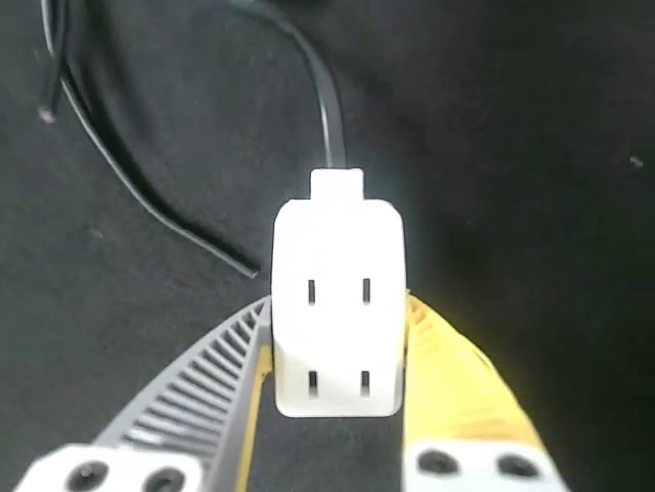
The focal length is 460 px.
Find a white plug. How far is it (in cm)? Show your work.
Pixel: (338, 279)
Edge pixels: (338, 169), (338, 415)
Size in pixels = 415 - 169 = 246 px
Real size ≈ 6.0 cm
Depth = focal length · real size / size in pixels = 460 · 6.0 / 246 = 11.2 cm
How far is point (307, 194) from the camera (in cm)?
14.4
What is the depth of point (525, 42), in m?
0.13
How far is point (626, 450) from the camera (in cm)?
13.8
